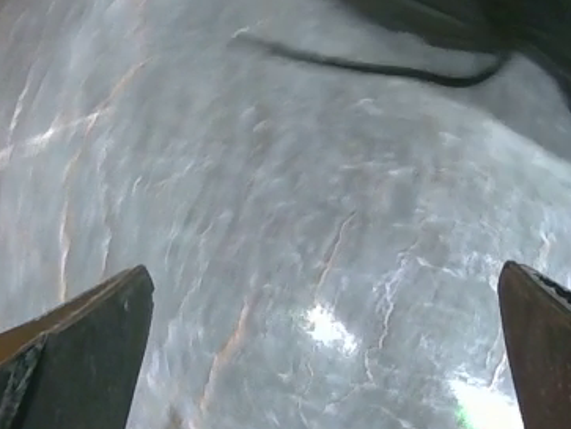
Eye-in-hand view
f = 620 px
What's nearer the camera in this picture, the surface at (384, 190) or the surface at (523, 46)? Tell me briefly.
Answer:
The surface at (523, 46), I think.
I want to know how far the surface at (21, 219) is from the camera. Tell me briefly.
Answer:
319 mm, roughly.
Find the real distance, not the image one, between the surface at (109, 46) and the surface at (173, 428). Tell me briefly.
Answer:
About 191 mm apart.
Need depth of the surface at (173, 428) from the camera. Tell me briefly.
Answer:
307 mm, roughly.
In this picture, how far from the camera is the surface at (416, 329)? Tell me briefly.
Answer:
288 mm or so.
Could you estimate how far the surface at (401, 420) is from the camera? Tell me briefly.
Answer:
Estimated at 289 mm.
Kindly provide the distance between the surface at (384, 190) and the surface at (21, 219). Tell me briefly.
Answer:
182 mm or so.
